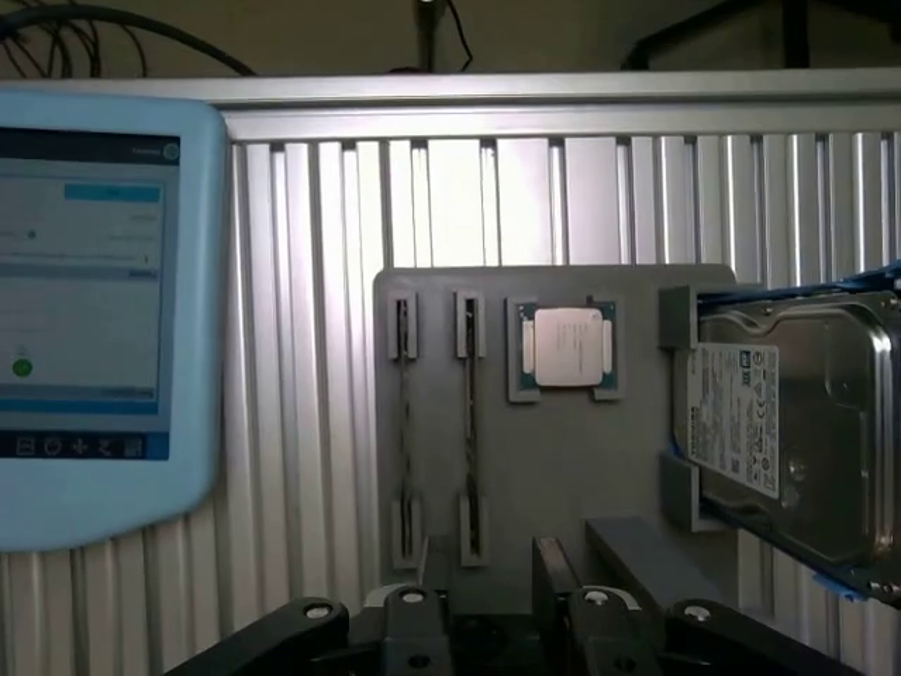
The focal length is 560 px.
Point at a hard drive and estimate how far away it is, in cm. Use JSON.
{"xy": [790, 380], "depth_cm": 21.1}
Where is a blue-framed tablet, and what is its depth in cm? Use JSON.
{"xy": [114, 197], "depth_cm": 27.9}
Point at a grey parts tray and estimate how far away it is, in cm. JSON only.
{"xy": [568, 457], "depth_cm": 31.4}
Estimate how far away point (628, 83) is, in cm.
32.0
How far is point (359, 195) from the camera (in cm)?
31.6
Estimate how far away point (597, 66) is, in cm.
119.7
